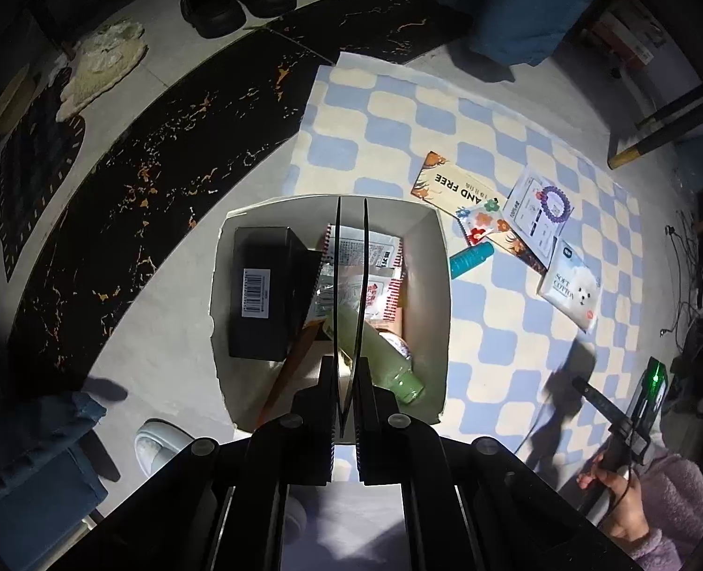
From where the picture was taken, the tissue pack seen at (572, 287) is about 34.2 cm away.
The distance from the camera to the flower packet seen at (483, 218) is 33.5 cm.
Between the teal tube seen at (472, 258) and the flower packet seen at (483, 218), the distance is 6.3 cm.
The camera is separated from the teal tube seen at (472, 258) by 31.6 cm.
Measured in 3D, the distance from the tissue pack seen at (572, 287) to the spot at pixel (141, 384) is 61.8 cm.
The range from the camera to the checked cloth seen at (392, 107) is 33.9 cm.
